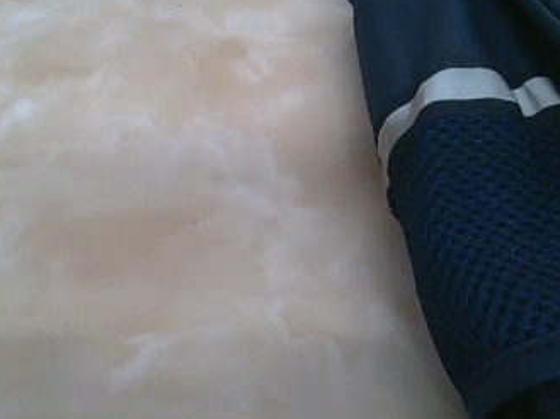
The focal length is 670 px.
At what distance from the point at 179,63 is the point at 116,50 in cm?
2.6

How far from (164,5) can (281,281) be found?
0.136 m

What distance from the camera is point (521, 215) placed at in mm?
150

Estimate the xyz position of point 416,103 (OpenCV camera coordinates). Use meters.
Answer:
(0.036, -0.028, 0.178)

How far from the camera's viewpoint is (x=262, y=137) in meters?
0.216

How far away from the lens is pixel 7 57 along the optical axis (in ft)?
0.802

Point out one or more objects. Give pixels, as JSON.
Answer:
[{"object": "mesh side pocket", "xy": [520, 273]}]

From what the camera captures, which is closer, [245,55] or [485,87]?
[485,87]

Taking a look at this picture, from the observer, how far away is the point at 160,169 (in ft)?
0.681

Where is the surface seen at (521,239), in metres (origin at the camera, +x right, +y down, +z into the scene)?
(0.052, 0.006, 0.146)

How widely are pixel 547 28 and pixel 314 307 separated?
91mm

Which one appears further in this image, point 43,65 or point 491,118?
point 43,65

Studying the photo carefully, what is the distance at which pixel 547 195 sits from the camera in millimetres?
151

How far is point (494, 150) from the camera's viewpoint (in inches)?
6.36

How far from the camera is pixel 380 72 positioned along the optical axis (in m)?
0.200

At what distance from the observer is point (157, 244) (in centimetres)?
19.0

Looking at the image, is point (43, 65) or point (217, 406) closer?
point (217, 406)

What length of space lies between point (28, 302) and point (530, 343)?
0.126 metres
